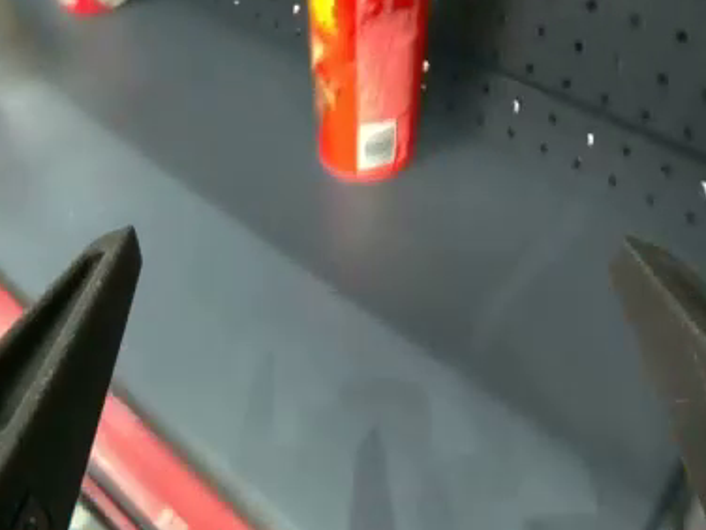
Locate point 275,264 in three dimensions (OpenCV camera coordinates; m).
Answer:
(-0.049, -0.001, 0.379)

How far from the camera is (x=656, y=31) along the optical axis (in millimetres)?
330

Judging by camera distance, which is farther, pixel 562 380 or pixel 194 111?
pixel 194 111

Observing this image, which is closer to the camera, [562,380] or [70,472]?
[70,472]

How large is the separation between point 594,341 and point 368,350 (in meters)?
0.126

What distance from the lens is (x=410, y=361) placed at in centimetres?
33.8

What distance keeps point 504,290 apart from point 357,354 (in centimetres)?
9.7

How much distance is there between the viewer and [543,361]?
33.9 cm

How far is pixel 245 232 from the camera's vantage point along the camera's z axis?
1.294 feet

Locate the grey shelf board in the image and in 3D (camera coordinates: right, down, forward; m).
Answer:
[299,324], at (-0.031, 0.034, 0.352)

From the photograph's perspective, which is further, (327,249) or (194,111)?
(194,111)

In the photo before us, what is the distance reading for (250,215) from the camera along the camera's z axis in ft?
1.324

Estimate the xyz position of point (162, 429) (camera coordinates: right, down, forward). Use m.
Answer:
(-0.099, 0.085, 0.313)

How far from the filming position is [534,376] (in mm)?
333

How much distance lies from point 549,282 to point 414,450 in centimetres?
13.5

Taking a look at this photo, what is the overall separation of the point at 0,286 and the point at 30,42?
10.17 inches

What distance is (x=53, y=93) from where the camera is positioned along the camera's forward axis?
0.475m

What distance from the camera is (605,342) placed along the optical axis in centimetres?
34.6
